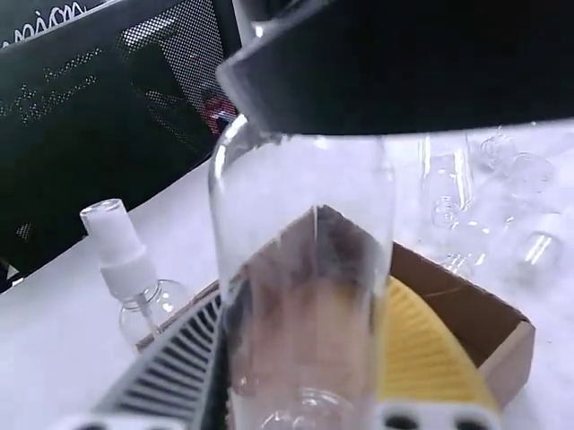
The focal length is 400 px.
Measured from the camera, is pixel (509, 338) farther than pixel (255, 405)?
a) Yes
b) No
a
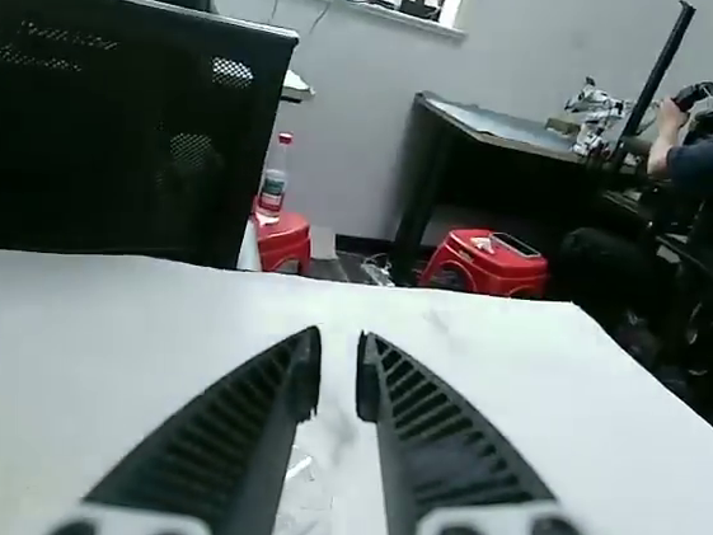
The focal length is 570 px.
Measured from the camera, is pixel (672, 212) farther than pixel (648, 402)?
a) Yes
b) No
a
